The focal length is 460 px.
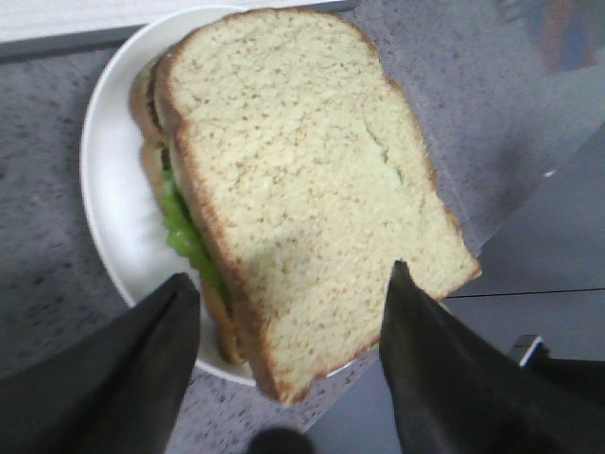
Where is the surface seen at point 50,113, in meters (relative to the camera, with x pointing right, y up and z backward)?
(-0.101, 0.037, -0.187)

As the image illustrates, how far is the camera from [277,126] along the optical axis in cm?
18.1

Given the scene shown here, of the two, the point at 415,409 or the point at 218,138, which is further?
the point at 218,138

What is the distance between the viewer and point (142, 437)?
0.085 m

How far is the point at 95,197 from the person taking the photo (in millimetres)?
175

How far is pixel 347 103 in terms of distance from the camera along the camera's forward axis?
0.646 feet

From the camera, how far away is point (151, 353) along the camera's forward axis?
85mm

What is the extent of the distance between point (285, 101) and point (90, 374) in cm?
13.5

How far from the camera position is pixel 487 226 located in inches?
14.51

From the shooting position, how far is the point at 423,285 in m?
0.200

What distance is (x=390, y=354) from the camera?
108mm

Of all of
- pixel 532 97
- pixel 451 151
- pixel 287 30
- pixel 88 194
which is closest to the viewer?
pixel 88 194

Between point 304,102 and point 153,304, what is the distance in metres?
0.117

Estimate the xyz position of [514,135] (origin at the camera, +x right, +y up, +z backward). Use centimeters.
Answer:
(19.4, 6.4, -42.8)

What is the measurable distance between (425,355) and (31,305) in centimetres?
14.6

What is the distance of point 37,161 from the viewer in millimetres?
181

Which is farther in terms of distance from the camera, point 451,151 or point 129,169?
point 451,151

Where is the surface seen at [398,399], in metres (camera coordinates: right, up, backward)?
(0.021, -0.043, -0.103)

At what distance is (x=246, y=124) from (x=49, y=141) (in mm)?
79

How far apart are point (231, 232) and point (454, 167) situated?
23.9 centimetres

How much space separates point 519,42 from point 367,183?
1.239 ft

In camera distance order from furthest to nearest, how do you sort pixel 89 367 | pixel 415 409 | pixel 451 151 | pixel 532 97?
1. pixel 532 97
2. pixel 451 151
3. pixel 415 409
4. pixel 89 367

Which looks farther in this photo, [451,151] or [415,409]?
[451,151]
